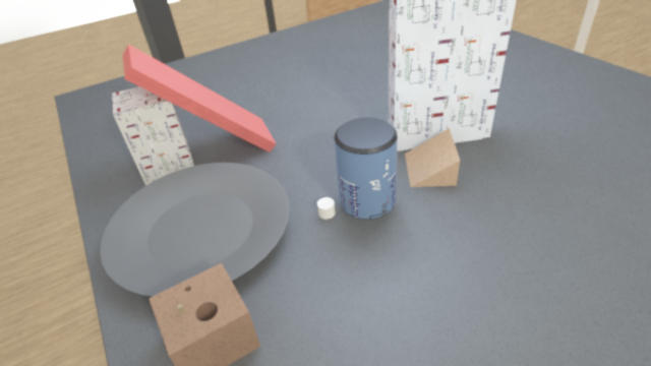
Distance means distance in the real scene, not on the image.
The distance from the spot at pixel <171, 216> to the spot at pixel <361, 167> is 27.0 centimetres.
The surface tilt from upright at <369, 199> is 0°.
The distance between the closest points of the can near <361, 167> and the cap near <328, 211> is 0.9 centimetres.
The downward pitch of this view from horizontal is 40°.
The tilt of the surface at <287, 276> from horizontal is 0°.
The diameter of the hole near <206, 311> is 2.0 centimetres.
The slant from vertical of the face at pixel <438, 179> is 1°.
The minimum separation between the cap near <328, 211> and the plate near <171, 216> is 3.6 centimetres.
